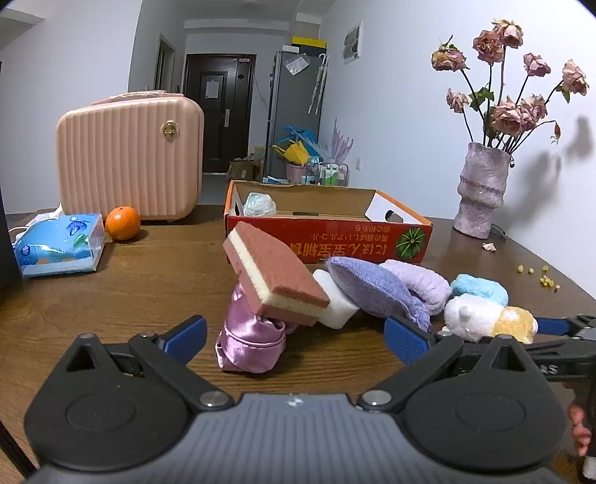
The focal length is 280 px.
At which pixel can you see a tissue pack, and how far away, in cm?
(60, 246), 27.3 cm

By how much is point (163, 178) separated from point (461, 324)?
49.8cm

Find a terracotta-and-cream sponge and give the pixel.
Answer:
[274, 277]

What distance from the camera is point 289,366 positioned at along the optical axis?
22.9 cm

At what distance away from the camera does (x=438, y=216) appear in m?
1.08

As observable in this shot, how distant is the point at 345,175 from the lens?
6.806ft

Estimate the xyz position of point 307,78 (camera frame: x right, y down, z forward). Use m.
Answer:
(0.119, -1.838, 2.602)

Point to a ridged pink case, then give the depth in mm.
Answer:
[130,164], 415 mm

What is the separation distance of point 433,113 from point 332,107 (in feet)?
5.26

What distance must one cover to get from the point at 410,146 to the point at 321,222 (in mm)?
1147

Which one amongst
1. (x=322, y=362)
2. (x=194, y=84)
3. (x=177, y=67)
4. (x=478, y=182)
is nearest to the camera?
(x=322, y=362)

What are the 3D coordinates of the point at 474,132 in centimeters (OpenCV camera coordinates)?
(66.4, -43.5, 81.8)

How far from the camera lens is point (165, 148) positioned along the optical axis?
0.42m

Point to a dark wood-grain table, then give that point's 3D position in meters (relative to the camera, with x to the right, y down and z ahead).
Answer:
(149, 283), at (-0.184, 0.043, 0.313)

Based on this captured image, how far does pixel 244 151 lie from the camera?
450.7cm

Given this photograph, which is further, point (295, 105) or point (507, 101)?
point (295, 105)

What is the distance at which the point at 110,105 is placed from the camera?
1.187 feet

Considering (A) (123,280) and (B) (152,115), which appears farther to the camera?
(B) (152,115)

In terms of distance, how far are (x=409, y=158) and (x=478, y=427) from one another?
4.733 ft

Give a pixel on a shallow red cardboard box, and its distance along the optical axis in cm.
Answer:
(328, 238), 39.0 cm

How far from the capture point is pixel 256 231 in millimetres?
269

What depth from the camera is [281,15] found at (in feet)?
10.04

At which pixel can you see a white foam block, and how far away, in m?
[333, 302], 0.252 m
